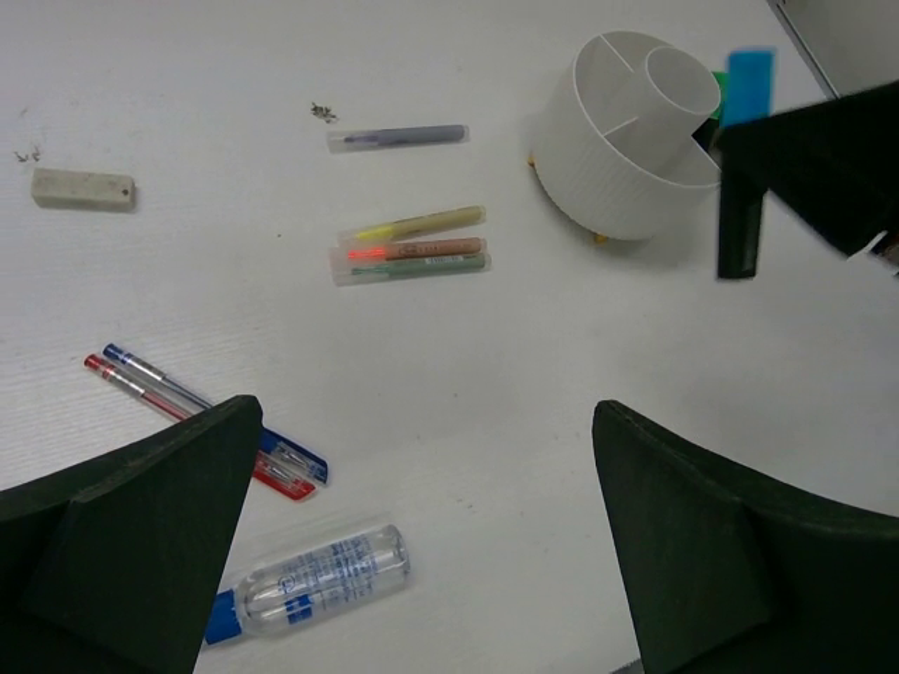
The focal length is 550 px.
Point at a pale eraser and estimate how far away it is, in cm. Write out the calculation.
Pixel: (54, 188)
Edge pixels: (81, 209), (84, 174)
Size in pixels = √((84 - 81)² + (209 - 174)²) = 35 px
Actual size ≈ 2.2 cm
Depth = focal length · actual size / size in pixels = 550 · 2.2 / 35 = 34.6 cm
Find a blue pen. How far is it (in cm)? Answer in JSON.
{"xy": [276, 445], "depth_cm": 32.0}
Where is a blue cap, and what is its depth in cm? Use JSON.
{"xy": [222, 625], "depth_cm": 26.9}
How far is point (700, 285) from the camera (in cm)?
47.6
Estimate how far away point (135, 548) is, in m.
0.091
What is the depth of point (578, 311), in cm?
42.8
